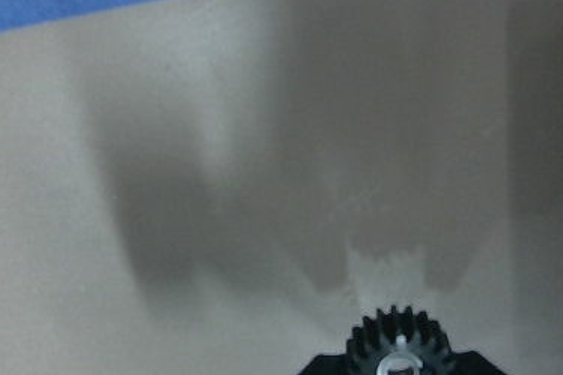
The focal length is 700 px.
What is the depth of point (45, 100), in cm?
15.1
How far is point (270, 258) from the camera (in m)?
0.165
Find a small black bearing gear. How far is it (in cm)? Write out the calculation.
Position in the image: (398, 353)
Edge pixels: (348, 366), (453, 366)
Apparent size = 453 - 348 = 105 px
True size ≈ 2.1 cm
Depth = focal length * true size / apparent size = 700 * 2.1 / 105 = 14.0 cm
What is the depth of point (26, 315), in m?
0.169
